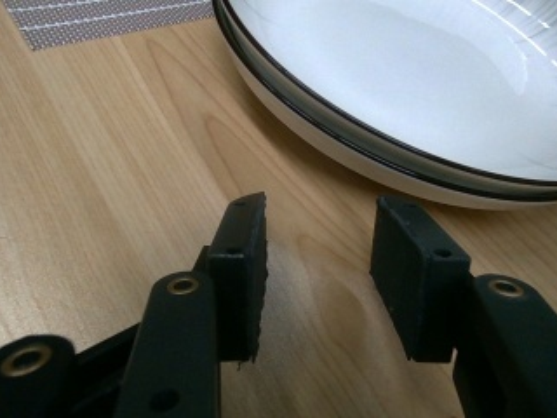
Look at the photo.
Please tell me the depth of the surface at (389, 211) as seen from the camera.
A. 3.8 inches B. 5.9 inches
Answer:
A.
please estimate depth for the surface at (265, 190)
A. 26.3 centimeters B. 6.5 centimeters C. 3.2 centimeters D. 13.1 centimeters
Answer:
D.
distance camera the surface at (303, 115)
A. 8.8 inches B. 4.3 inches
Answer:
B.
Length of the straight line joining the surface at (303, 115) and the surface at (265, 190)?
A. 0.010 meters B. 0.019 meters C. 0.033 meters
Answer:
C.
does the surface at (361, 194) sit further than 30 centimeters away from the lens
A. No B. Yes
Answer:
A.
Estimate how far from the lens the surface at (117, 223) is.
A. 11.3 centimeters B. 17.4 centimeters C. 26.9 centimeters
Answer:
A.
